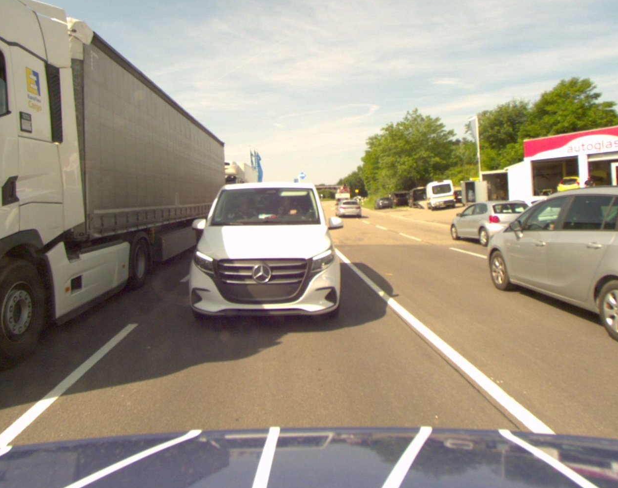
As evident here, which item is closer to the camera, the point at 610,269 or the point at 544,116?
the point at 610,269

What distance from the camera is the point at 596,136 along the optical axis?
30.6m

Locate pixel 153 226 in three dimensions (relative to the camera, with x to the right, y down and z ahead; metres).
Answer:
(-3.10, -0.37, 8.65)

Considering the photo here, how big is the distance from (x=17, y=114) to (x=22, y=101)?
0.18 meters

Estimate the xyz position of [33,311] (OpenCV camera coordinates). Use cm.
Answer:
(-289, 69, 454)

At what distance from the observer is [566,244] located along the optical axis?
5.69 meters

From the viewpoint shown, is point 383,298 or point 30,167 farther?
point 383,298

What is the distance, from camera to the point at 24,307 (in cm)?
433

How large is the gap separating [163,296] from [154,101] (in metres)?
3.92

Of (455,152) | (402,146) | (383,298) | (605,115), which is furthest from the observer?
(455,152)

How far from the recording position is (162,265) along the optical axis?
31.1 feet

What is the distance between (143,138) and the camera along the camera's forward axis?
816 centimetres

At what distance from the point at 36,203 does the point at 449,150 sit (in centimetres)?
5833

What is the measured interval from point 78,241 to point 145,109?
12.1 ft

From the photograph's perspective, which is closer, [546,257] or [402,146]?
[546,257]

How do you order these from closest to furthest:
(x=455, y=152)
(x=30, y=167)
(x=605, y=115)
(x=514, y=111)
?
1. (x=30, y=167)
2. (x=605, y=115)
3. (x=514, y=111)
4. (x=455, y=152)

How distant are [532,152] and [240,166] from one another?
2352 centimetres

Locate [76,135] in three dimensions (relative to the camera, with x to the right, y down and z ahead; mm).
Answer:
(-3033, -1413, 5494)

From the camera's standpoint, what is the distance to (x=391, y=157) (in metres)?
59.0

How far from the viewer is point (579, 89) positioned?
1579 inches

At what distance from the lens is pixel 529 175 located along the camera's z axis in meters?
35.4

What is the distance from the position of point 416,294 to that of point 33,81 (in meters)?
6.56

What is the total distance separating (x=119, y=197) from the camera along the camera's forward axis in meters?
6.92
